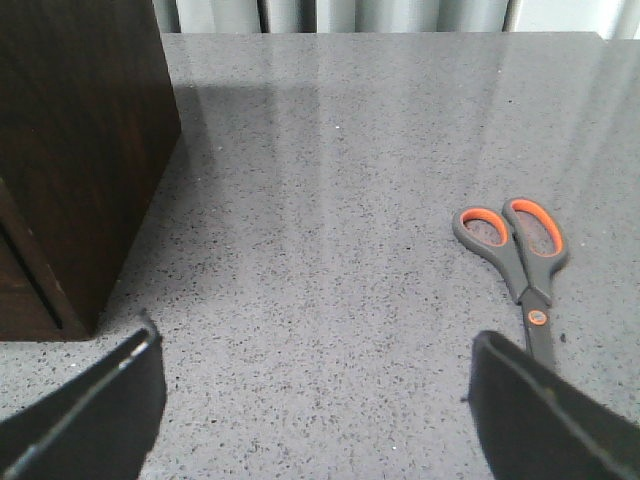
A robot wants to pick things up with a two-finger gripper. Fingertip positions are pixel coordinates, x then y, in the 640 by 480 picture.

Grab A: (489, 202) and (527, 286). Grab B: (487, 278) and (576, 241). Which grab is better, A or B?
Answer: B

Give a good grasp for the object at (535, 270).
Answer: [[484, 277], [587, 255]]

